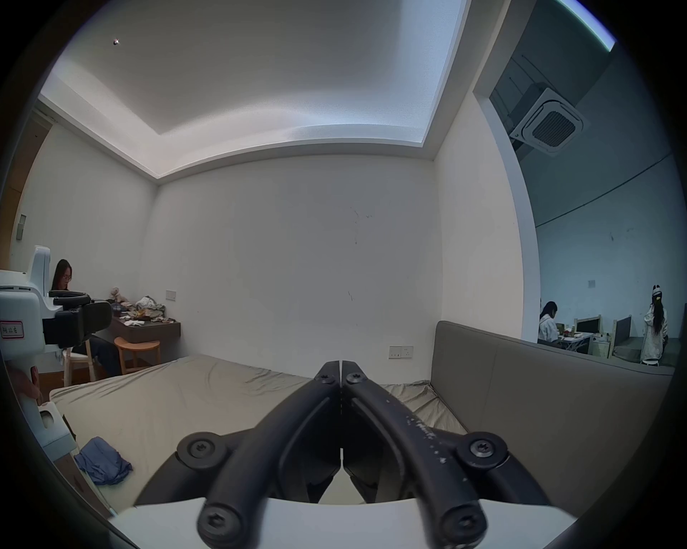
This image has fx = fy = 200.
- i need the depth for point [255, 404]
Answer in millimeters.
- About 900 mm
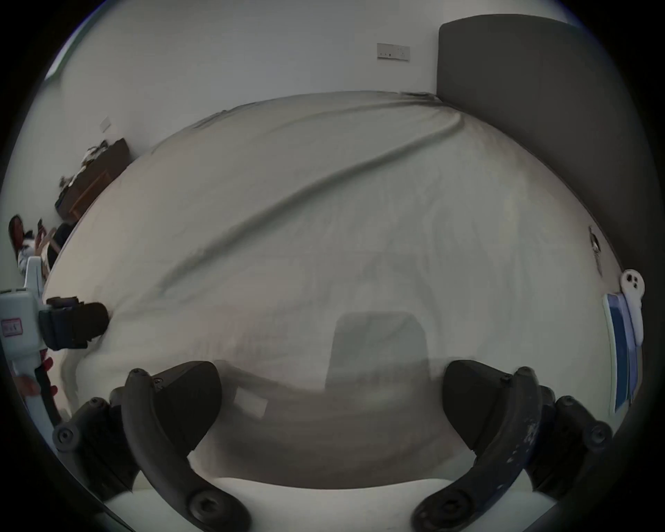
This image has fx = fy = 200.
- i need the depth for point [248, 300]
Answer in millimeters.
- About 107 mm
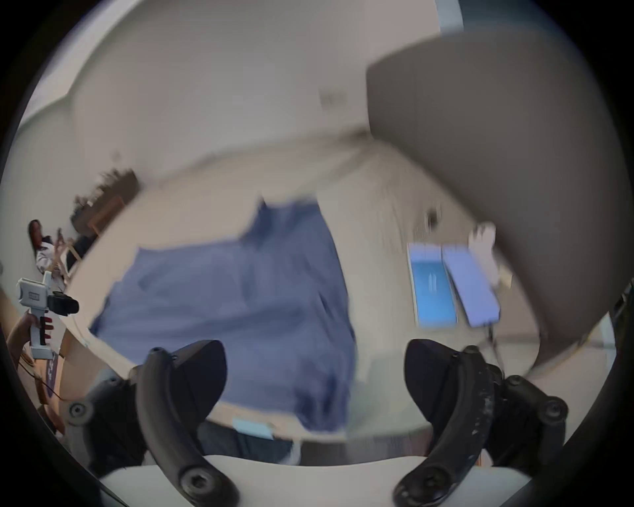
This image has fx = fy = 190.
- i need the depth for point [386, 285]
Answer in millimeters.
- About 303 mm
